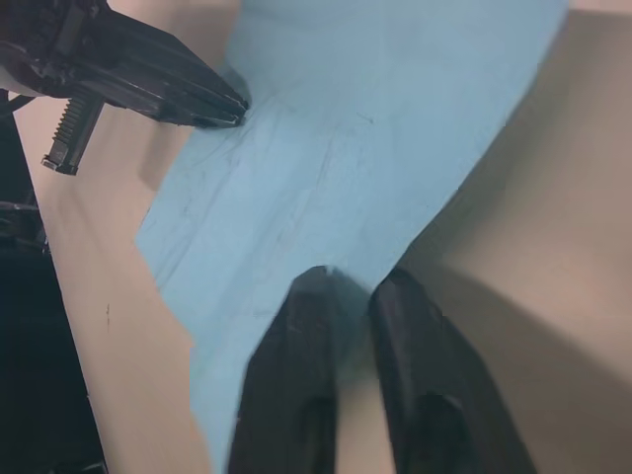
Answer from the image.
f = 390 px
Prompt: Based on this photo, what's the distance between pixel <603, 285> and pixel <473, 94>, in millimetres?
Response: 47 millimetres.

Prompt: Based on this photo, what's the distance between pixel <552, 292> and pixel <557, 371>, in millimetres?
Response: 16 millimetres.

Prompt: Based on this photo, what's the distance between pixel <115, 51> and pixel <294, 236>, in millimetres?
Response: 108 millimetres.

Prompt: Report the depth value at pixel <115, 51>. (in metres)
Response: 0.150 metres.

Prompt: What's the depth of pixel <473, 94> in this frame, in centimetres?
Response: 8.2 centimetres.

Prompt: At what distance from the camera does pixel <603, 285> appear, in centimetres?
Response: 7.7 centimetres.

